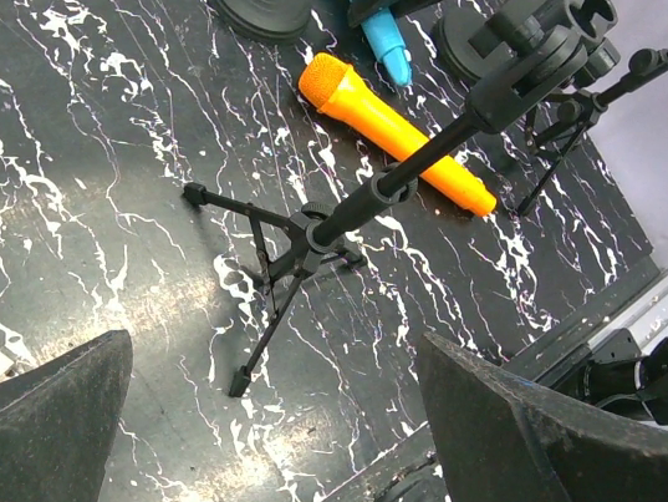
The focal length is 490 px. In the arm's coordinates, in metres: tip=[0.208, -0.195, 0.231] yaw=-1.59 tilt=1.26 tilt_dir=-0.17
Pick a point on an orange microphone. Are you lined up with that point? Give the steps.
Orange microphone: at (331, 85)
Where the gripper would land if lowered straight down: (146, 409)
Offset right in the image ≈ 0.126 m
Offset up in the image ≈ 0.281 m
Image right, in the arm's axes = (cos(yaw), sin(yaw)) = (cos(-1.59), sin(-1.59)) = (-0.019, -1.000)
Image up, in the arm's axes = (-sin(yaw), cos(yaw)) = (1.000, -0.019)
Move = offset right · image right + offset up · image up = 0.126 · (-0.019, -1.000) + 0.281 · (1.000, -0.019) = (0.279, -0.131) m
Goal = tip + move = (0.208, -0.195) + (0.279, -0.131) = (0.487, -0.326) m
Length of the move = √(0.279² + (-0.131)²) = 0.308 m
Lined up (within 0.02 m)? 0.308 ≥ 0.02, so no
